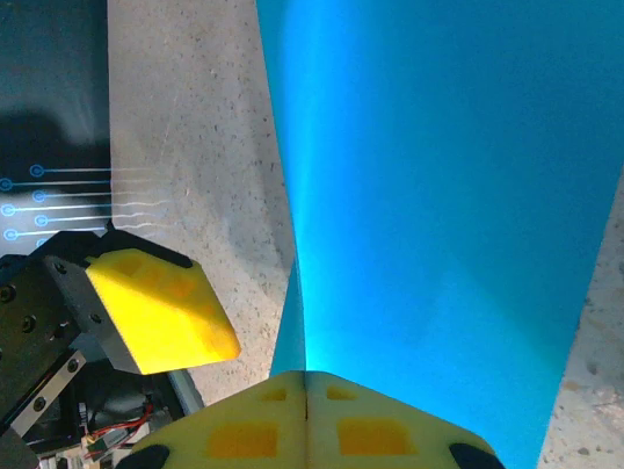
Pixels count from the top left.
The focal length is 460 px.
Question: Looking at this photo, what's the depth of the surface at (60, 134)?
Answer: 61.7 centimetres

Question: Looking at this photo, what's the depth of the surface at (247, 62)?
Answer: 21.6 centimetres

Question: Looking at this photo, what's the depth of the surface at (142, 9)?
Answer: 39.0 centimetres

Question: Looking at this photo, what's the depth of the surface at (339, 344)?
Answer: 16.8 centimetres

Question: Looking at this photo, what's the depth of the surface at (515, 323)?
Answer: 10.7 centimetres

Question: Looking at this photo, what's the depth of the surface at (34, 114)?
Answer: 59.5 centimetres

